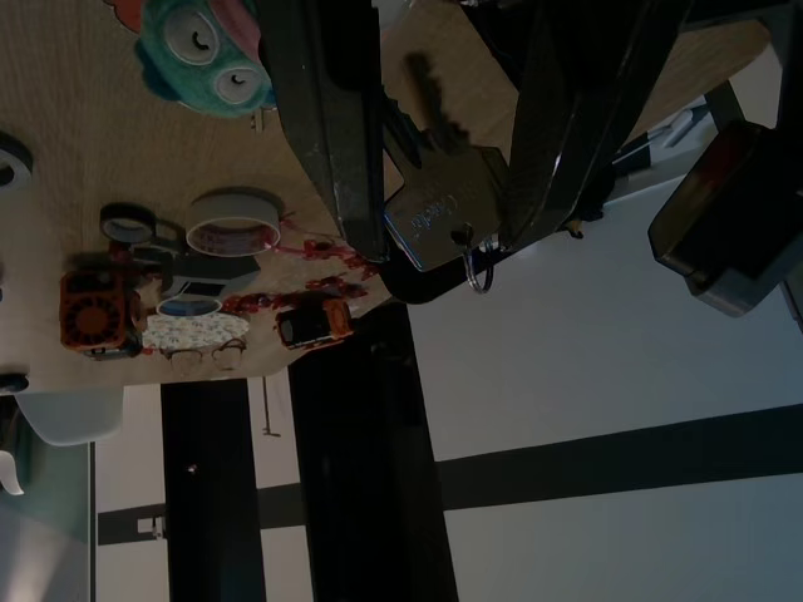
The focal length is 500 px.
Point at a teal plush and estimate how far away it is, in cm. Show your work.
Position in the image: (196, 68)
Opposite edges: (139, 58), (251, 58)
Size in pixels = 251 − 139 = 112 px
Actual size ≈ 5.3 cm
Depth = focal length × actual size / size in pixels = 500 × 5.3 / 112 = 23.7 cm
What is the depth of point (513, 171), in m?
0.098
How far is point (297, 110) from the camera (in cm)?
6.9
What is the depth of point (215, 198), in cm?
41.4
